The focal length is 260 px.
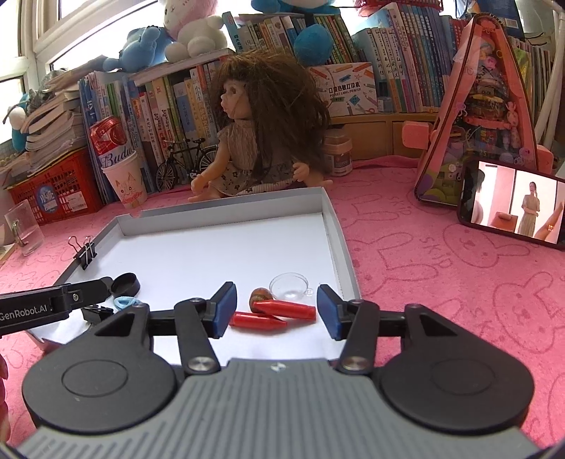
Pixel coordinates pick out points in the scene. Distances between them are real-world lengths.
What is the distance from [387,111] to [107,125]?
502mm

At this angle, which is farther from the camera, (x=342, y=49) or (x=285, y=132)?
(x=342, y=49)

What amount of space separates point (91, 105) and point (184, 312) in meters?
0.55

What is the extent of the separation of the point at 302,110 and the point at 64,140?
0.50 meters

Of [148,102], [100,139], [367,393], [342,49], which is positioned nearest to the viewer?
[367,393]

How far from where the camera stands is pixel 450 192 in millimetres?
276

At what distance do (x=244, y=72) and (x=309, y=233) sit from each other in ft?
0.75

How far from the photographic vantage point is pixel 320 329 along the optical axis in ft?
0.58

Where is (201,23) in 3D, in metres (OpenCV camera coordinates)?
(-0.160, -0.416, 0.408)

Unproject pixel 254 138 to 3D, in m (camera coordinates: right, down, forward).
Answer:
(-0.037, -0.128, 0.378)

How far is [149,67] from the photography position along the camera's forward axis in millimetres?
411

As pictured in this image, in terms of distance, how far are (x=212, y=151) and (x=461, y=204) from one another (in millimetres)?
423

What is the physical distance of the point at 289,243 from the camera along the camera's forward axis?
27.5cm

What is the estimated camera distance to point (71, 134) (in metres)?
0.41

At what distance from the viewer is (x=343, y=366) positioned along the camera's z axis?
0.06 m

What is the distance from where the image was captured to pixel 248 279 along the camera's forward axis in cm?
23.5

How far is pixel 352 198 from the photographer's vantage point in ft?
1.14

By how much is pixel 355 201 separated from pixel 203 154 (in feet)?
1.00

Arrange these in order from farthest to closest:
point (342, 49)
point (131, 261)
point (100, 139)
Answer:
point (342, 49), point (100, 139), point (131, 261)

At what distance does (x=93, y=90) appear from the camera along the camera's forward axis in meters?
0.39

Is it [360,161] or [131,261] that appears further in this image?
[360,161]

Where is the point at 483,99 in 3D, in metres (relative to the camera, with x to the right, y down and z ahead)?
(0.234, -0.145, 0.208)

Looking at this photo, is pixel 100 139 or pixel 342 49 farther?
pixel 342 49
